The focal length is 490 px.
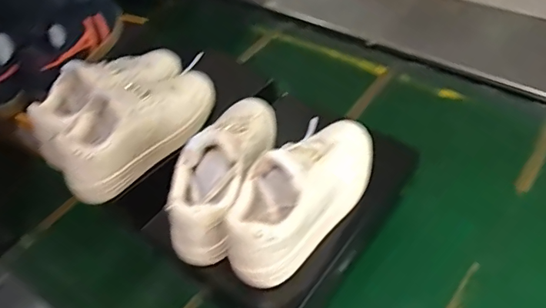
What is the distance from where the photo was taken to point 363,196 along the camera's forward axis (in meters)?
0.633

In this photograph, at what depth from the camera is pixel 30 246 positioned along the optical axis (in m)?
0.737

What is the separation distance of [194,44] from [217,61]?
59 millimetres

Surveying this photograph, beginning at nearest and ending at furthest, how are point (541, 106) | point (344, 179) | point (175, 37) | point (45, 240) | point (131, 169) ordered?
point (344, 179), point (131, 169), point (45, 240), point (541, 106), point (175, 37)

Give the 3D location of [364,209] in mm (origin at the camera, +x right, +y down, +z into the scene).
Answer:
(118, 71, 629)

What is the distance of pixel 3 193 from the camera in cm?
84.7

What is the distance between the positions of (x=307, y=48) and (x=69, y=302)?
0.659 m

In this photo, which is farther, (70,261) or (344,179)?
(70,261)

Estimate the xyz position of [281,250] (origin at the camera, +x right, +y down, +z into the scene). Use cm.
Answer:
(1.0, 10.6, 53.6)

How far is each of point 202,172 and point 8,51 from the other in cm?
43.9

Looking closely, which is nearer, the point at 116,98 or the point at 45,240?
the point at 116,98

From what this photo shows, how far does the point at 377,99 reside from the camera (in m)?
0.918

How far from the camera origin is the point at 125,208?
74.8 centimetres

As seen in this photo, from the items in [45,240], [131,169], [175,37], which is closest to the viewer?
[131,169]

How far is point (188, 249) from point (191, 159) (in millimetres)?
106

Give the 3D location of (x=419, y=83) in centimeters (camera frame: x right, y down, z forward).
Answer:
(27.6, -13.3, 91.6)

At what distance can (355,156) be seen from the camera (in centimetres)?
63.1

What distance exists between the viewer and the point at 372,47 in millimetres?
1008

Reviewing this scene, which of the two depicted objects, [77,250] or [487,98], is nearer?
[77,250]

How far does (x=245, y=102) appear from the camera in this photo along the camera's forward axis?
2.339 feet

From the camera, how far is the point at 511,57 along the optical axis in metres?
0.953

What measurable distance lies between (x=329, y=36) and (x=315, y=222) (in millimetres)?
606

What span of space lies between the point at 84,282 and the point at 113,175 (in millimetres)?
209
